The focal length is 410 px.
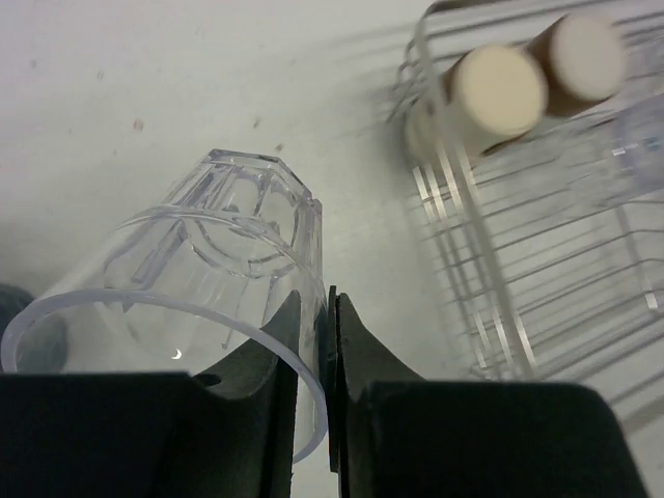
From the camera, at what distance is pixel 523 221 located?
38.0cm

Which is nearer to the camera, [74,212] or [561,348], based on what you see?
[74,212]

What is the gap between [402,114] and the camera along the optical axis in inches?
14.16

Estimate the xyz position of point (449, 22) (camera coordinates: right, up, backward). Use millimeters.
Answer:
(106, 219, -381)

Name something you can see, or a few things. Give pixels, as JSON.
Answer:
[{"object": "clear glass tumbler", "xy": [208, 265]}]

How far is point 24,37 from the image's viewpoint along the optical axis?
0.290 m

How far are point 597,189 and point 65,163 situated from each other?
1.555ft

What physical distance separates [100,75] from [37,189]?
0.096 meters

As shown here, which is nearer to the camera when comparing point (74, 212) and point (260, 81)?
point (74, 212)

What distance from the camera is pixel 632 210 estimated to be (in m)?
0.416

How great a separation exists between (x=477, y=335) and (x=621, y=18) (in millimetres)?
381

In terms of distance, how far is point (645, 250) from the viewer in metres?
0.416

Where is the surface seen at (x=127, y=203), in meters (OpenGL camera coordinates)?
(-0.156, 0.036, -0.297)

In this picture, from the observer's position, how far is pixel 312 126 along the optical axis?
1.109 feet

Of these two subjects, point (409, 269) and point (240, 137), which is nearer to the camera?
point (240, 137)

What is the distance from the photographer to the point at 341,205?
1.109 ft

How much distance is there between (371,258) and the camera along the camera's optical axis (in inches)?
13.41

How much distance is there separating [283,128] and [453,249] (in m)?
0.180
